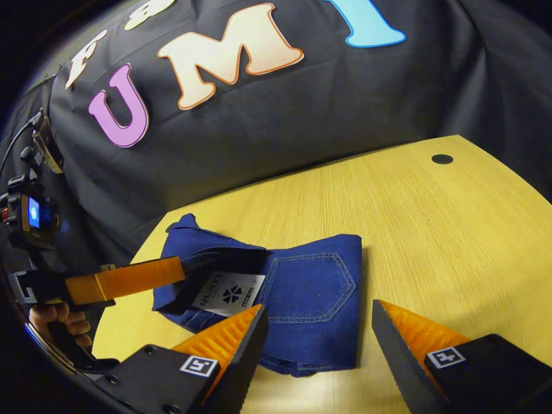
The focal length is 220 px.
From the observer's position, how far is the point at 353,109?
0.490 metres

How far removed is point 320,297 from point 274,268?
9.5cm

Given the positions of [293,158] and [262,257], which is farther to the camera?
[293,158]

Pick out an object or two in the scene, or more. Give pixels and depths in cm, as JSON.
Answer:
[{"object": "white label", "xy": [228, 293], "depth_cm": 30.7}, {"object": "jeans", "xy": [308, 298], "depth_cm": 23.9}, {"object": "table", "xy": [464, 236], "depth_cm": 23.4}]

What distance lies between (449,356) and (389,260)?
0.800ft

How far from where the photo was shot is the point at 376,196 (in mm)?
410

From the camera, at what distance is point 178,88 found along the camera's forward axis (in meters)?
0.470

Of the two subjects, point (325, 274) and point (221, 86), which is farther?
point (221, 86)

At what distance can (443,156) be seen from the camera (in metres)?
0.423

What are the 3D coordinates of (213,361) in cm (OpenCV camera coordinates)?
(-3.2, 7.4, 6.9)

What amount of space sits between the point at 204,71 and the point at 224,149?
266 mm

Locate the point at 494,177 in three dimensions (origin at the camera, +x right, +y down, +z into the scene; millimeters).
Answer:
(462, -84, 287)

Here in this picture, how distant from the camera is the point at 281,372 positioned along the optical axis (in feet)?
0.625

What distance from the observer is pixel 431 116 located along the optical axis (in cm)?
46.5

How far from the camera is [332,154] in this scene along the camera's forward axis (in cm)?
58.9

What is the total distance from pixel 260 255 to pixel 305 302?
0.447 feet

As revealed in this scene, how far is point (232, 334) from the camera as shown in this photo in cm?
10.3

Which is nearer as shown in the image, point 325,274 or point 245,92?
point 325,274
